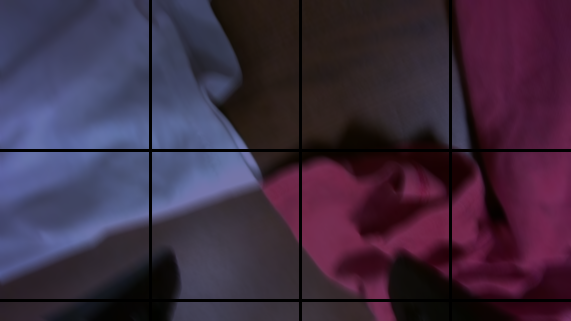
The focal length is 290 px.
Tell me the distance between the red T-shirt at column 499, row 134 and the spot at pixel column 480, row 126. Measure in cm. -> 1.0 cm.
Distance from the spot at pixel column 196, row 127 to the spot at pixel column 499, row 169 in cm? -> 16.7 cm.
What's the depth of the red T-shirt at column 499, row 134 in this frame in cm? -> 14.7 cm.
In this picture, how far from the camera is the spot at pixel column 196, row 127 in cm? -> 16.4 cm.
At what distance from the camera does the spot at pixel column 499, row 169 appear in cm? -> 15.3 cm.
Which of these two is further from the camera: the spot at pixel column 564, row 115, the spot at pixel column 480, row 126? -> The spot at pixel column 480, row 126.
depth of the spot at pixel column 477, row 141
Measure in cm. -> 16.3 cm.
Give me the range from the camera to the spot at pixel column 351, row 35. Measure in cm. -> 15.1 cm.
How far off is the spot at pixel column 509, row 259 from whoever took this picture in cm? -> 16.9 cm.
